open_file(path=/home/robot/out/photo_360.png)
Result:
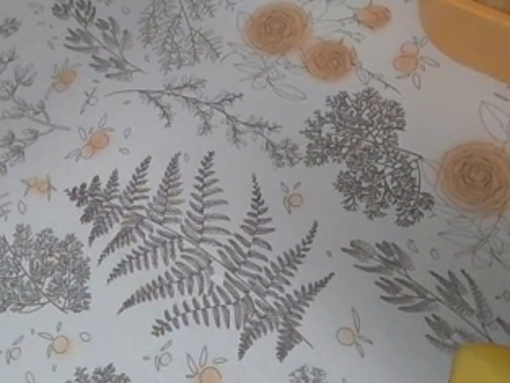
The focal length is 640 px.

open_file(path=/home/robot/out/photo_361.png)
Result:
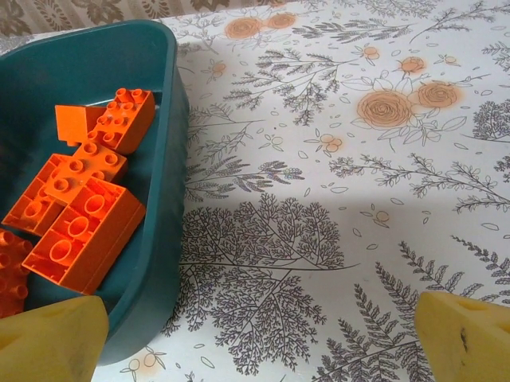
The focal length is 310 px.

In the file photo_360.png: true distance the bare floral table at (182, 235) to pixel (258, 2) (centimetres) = 16.2
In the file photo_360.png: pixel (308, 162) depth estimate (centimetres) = 35.1
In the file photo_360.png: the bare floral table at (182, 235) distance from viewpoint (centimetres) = 34.4
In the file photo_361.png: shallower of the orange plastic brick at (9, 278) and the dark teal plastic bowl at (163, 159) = dark teal plastic bowl
